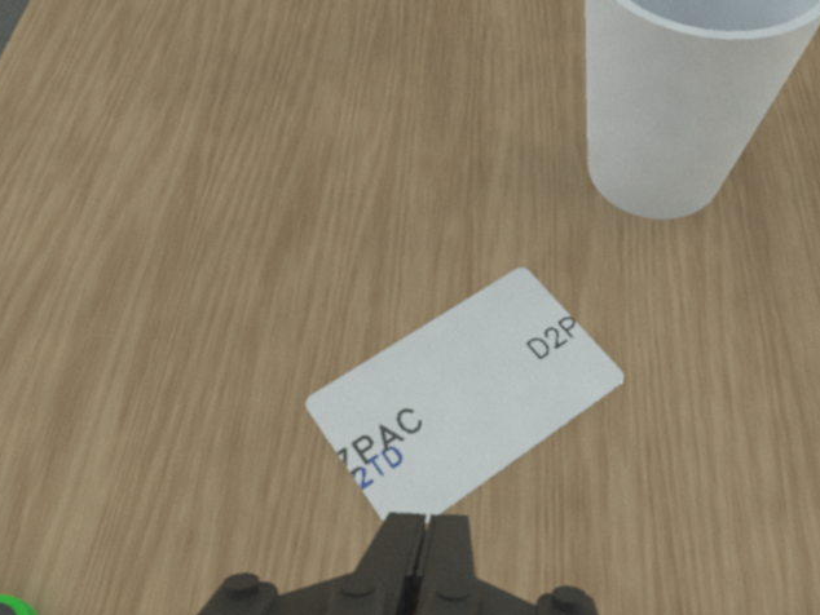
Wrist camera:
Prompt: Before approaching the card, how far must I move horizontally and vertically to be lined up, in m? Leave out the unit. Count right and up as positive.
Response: +0.001, +0.001

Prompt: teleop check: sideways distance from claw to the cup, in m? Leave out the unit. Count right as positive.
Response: +0.065

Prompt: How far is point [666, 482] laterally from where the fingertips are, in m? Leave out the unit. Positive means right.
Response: +0.062

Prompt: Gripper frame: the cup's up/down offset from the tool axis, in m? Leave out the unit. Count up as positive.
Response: +0.091

